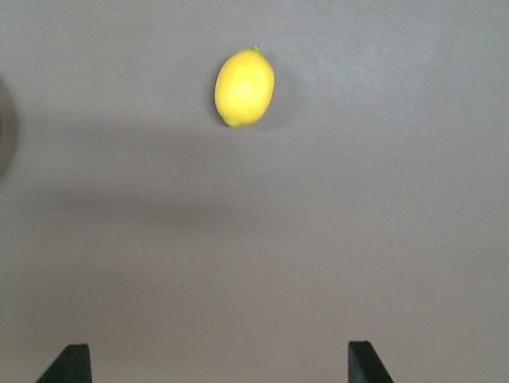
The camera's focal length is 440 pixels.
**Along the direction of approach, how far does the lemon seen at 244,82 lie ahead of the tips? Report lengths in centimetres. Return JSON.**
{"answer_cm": 33.4}

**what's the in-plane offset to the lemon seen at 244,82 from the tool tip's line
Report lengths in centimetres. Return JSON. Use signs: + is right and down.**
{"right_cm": 0.9, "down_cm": -13.9}

